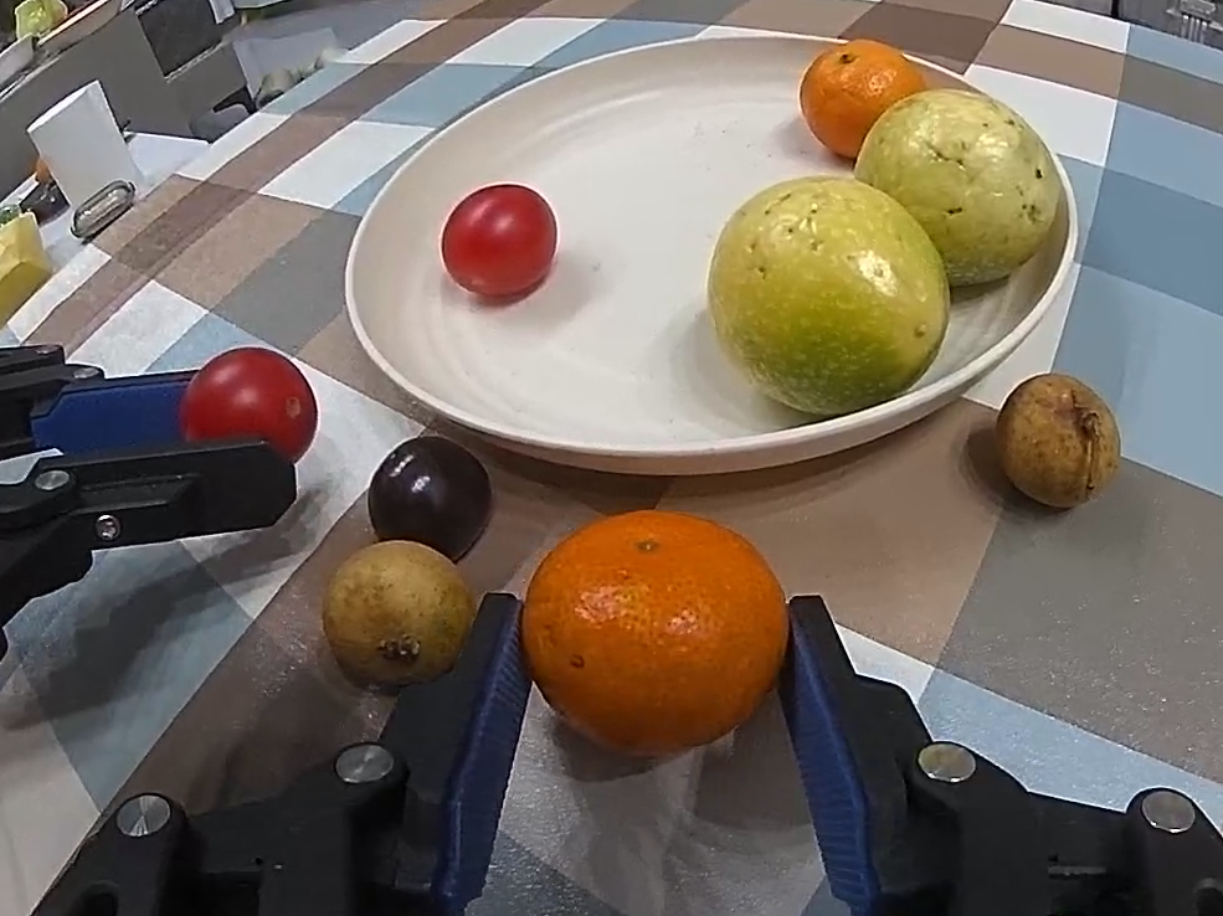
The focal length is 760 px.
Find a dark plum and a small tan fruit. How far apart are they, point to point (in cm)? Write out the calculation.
Dark plum: at (431, 495), depth ≈ 13.2 cm
Small tan fruit: at (394, 631), depth ≈ 11.1 cm
Gap in the image plane ≈ 1.9 cm
Depth gap = 13.2 - 11.1 = 2.1 cm
Straight-line distance = √(gap in the image plane² + depth gap²) = √(1.9² + 2.1²) = 2.8 cm
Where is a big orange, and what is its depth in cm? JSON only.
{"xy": [652, 633], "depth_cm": 9.5}
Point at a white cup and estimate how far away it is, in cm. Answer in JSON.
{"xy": [77, 149], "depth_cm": 48.6}
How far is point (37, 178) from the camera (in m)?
0.66
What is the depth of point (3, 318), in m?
0.42
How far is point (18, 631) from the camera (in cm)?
14.5
